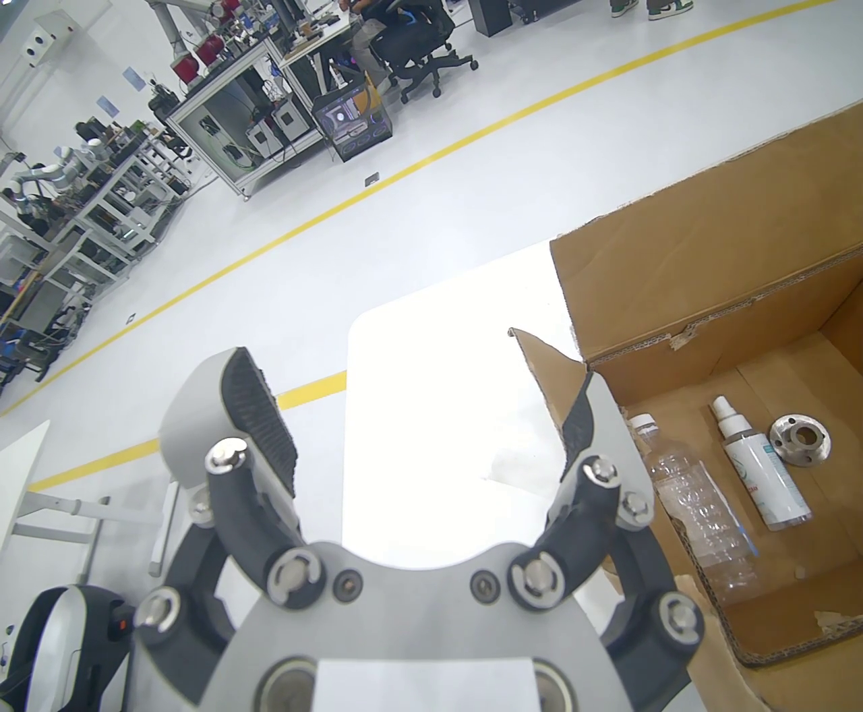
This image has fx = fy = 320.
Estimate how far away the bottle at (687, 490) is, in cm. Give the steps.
Real span ≈ 19.6 cm
Opposite edges: (643, 414), (750, 597)
Span in the image = √((750 - 643)² + (597 - 414)²) = 212 px
Distance = focal length × real span / span in the image = 320 × 19.6 / 212 = 29.6 cm
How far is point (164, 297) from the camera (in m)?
2.857
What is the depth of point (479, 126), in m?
2.039
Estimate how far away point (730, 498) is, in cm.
31.8
